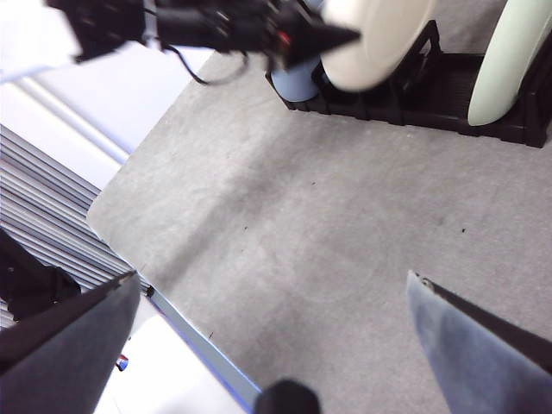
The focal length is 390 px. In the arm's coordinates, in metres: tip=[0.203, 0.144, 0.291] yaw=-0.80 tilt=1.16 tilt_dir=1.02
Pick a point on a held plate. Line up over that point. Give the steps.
Held plate: pixel (380, 35)
Spot straight below the gripper: below the picture
Offset right in the picture ≈ 0.055 m
Offset up in the picture ≈ 0.324 m
Picture right, in the arm's axes = (cos(yaw), sin(yaw)) = (cos(-0.80), sin(-0.80)) = (0.697, -0.717)
Picture up, in the arm's axes = (-sin(yaw), cos(yaw)) = (0.717, 0.697)
Move = offset right · picture right + offset up · picture up = 0.055 · (0.697, -0.717) + 0.324 · (0.717, 0.697) = (0.271, 0.186) m
Goal = tip + move = (0.203, 0.144) + (0.271, 0.186) = (0.474, 0.330) m
Length of the move = √(0.271² + 0.186²) = 0.329 m
Lined up before the move (within 0.02 m)? 0.329 ≥ 0.02, so no
